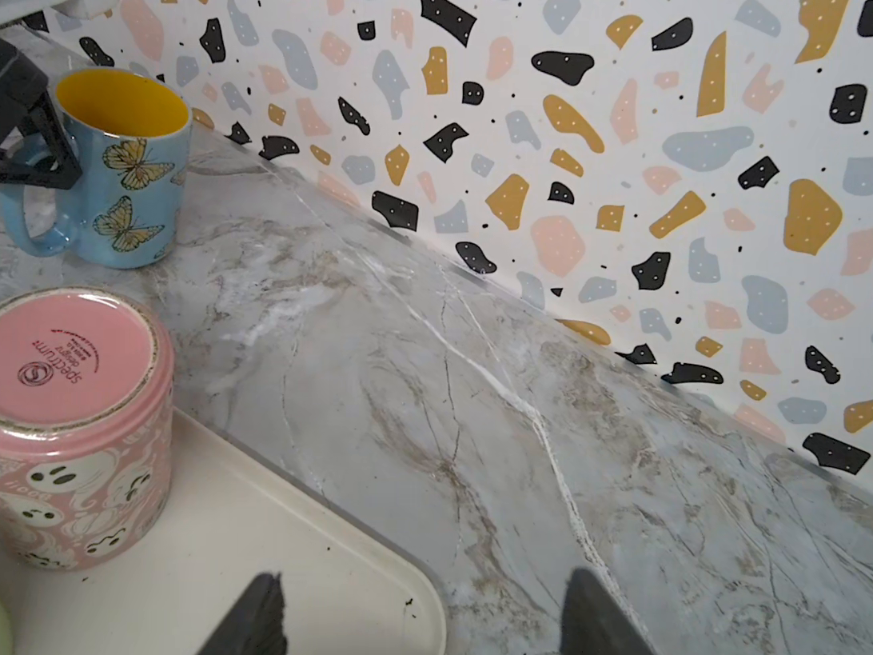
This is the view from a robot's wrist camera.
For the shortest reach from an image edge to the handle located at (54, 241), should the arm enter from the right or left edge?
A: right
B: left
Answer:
B
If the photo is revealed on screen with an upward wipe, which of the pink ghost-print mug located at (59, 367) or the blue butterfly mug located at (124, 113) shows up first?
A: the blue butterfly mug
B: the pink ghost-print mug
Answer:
B
